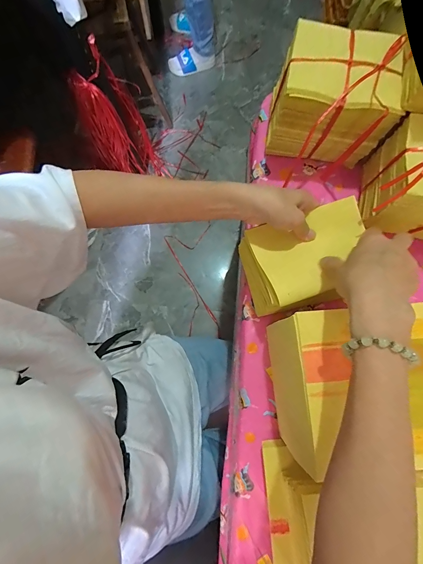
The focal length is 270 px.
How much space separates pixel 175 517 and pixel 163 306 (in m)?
0.779

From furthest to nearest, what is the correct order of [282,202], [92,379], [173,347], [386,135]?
[173,347]
[386,135]
[92,379]
[282,202]

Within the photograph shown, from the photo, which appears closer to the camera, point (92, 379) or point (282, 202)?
point (282, 202)

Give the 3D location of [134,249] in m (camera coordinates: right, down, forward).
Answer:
(-0.348, -0.149, 1.232)

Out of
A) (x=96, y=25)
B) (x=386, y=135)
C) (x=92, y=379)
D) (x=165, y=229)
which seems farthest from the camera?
(x=165, y=229)

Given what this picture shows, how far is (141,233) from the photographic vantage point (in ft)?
4.033

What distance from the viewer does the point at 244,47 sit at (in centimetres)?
138.6

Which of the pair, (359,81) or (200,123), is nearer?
(359,81)

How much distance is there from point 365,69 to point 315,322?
0.344 meters

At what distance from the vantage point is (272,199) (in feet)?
1.013

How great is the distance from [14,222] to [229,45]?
167.0cm

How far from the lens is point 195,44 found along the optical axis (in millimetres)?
1240

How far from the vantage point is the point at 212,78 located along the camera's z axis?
1374 mm

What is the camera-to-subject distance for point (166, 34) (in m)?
1.393

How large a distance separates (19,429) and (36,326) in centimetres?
13.0

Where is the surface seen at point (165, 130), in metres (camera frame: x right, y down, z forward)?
(-0.224, -0.731, 1.313)

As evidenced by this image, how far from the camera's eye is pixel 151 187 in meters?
0.304

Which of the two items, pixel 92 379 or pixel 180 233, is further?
pixel 180 233

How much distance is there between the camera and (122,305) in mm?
1183

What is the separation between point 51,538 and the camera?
16.6 cm

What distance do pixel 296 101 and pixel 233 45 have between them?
141.4 centimetres

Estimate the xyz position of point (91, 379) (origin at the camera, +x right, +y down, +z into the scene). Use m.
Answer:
(-0.157, 0.128, 0.357)

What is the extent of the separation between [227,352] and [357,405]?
42.0cm
